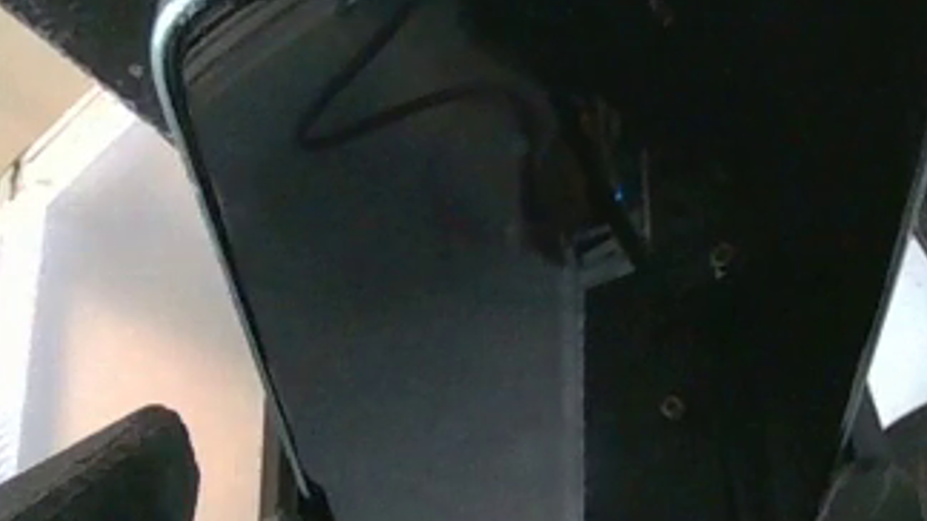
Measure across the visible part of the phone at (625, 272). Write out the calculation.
Real size ≈ 6.9 cm
Opposite edges: (235, 303), (903, 251)
Apparent size = √((903 − 235)² + (303 − 251)²) = 670 px
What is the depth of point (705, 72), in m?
0.107
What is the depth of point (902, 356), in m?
0.377
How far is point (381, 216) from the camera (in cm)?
11.7
